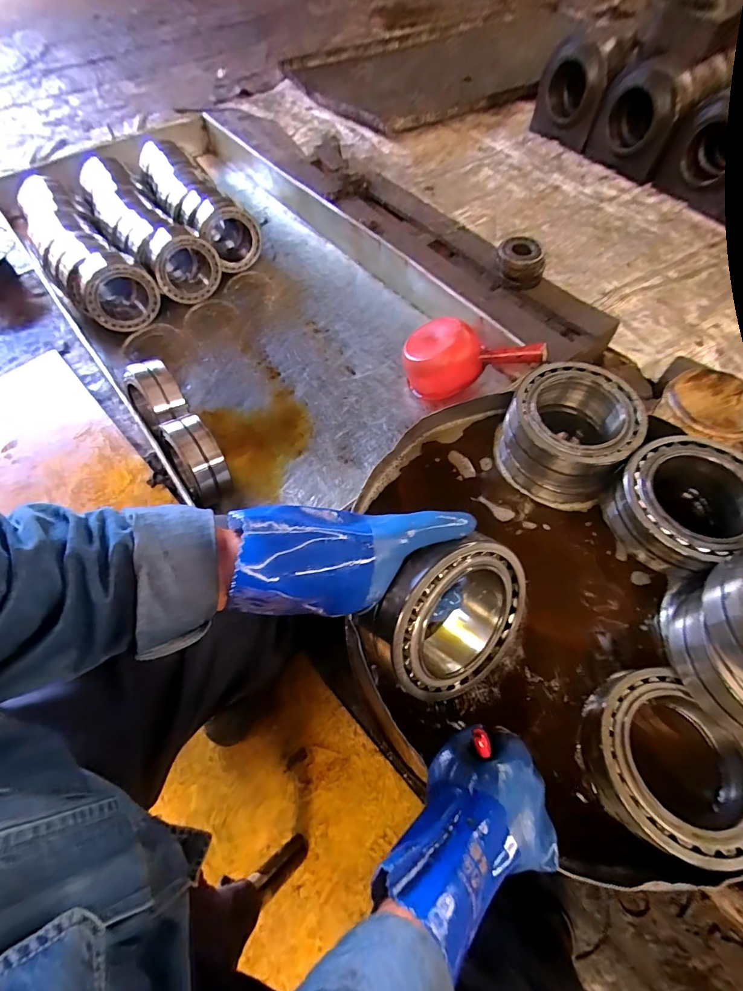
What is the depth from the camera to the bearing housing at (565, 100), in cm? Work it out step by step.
Opposite edges: (589, 37), (551, 139)
Real span across the view ≈ 34.2 cm
Apparent span = √((589 - 551)² + (139 - 37)²) = 109 px
Focal length ≈ 420 px
Distance from the camera = focal length · real span / apparent span = 420 · 34.2 / 109 = 131.8 cm
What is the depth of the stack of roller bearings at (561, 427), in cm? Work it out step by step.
Opposite edges: (611, 373), (521, 493)
Real span across the view ≈ 20.4 cm
Apparent span = √((611 - 521)² + (493 - 373)²) = 150 px
Distance from the camera = focal length · real span / apparent span = 420 · 20.4 / 150 = 57.1 cm
